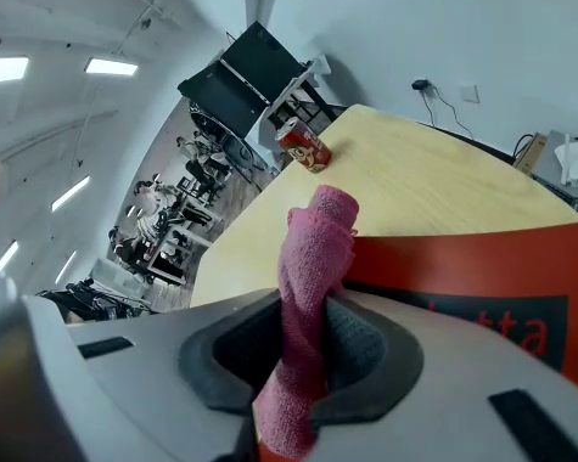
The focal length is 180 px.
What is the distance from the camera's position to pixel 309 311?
9.4 cm

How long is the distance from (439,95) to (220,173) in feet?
14.645

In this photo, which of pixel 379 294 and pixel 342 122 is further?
pixel 342 122

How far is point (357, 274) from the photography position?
0.413 ft

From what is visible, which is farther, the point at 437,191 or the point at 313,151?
the point at 313,151

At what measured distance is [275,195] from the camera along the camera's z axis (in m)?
0.372

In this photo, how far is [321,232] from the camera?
9.5 cm

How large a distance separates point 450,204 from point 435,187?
0.93 inches

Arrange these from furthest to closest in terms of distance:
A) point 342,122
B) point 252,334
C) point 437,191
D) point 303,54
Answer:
1. point 303,54
2. point 342,122
3. point 437,191
4. point 252,334

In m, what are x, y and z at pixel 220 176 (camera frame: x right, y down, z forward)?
(-1.698, -1.284, 4.268)

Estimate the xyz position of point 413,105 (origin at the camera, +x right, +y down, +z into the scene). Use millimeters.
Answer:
(741, -725, 780)

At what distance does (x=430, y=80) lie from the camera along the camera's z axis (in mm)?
526

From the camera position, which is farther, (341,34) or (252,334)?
(341,34)

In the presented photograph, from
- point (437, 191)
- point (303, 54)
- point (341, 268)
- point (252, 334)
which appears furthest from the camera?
point (303, 54)

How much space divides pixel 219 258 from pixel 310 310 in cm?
39.1

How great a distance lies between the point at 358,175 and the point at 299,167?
0.162m

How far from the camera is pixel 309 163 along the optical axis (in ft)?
0.900

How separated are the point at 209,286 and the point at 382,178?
407mm

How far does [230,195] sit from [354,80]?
3.103 m

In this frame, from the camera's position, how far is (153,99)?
307.4 centimetres

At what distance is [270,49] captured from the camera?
861 mm

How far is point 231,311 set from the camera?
0.266 ft

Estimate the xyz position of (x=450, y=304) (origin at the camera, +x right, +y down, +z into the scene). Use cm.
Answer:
(8.1, 4.2, 7.4)
